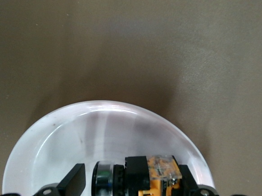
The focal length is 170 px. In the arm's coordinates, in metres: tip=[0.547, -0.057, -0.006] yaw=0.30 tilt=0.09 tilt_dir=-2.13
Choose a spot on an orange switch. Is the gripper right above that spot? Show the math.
Orange switch: pixel (151, 180)
Spot straight below the gripper: (133, 170)
Offset right in the image ~ 0.018 m
Offset up in the image ~ 0.013 m (measured parallel to the ground, though from here the point appears below the landing spot)
Image right, in the arm's axes = (cos(yaw), sin(yaw)) = (cos(0.30), sin(0.30)) = (0.955, 0.296)
Image up, in the arm's axes = (-sin(yaw), cos(yaw)) = (-0.296, 0.955)
Move = offset right * image right + offset up * image up = 0.018 * (0.955, 0.296) + 0.013 * (-0.296, 0.955) = (0.013, 0.018) m
New position = tip + move = (0.547, -0.057) + (0.013, 0.018) = (0.560, -0.039) m
Distance to move = sqrt(0.013**2 + 0.018**2) = 0.022 m
Lined up (within 0.02 m)? 0.022 >= 0.02, so no
